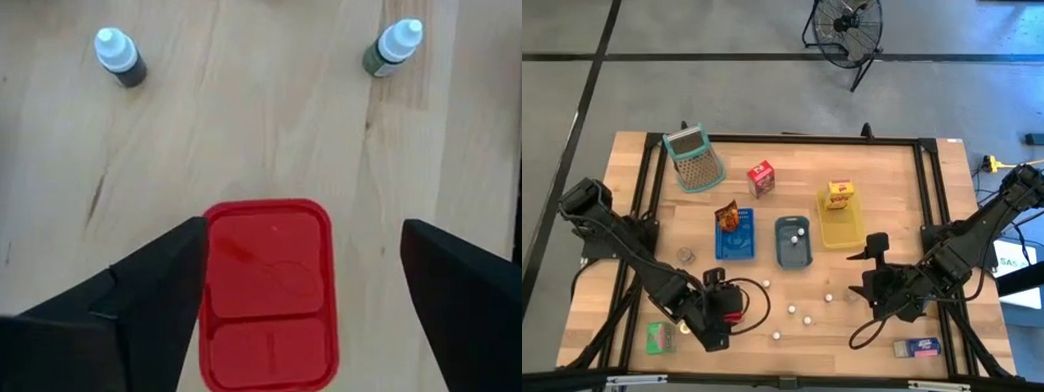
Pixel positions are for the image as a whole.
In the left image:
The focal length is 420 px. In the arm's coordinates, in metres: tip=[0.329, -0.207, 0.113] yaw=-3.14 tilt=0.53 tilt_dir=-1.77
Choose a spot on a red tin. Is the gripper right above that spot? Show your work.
Red tin: pixel (267, 295)
Spot straight below the gripper: (282, 236)
Error right in the picture ≈ -0.005 m
Error up in the picture ≈ -0.020 m
Picture right, in the arm's axes = (cos(yaw), sin(yaw)) = (cos(-3.14), sin(-3.14)) = (-1.000, -0.002)
Picture up, in the arm's axes = (-sin(yaw), cos(yaw)) = (0.002, -1.000)
Move = error right * picture right + error up * picture up = -0.005 * (-1.000, -0.002) + (-0.020) * (0.002, -1.000) = (0.005, 0.020) m
Goal = tip + move = (0.329, -0.207) + (0.005, 0.020) = (0.334, -0.187) m
Length of the move = sqrt(0.005^2 + 0.020^2) = 0.021 m
Lined up (within 0.02 m)? 0.021 >= 0.02, so no
